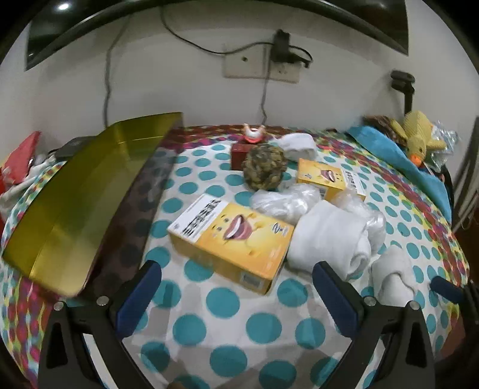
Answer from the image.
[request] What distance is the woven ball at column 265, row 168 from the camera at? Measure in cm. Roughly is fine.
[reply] 19 cm.
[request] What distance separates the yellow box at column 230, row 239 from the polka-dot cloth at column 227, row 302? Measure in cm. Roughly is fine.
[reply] 5 cm.
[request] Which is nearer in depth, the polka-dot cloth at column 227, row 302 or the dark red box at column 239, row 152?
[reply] The polka-dot cloth.
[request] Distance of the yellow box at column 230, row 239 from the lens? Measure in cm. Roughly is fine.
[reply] 13 cm.
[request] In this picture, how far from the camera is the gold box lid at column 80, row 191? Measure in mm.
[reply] 202 mm.
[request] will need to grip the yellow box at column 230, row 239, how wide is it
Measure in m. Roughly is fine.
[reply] 0.06 m.
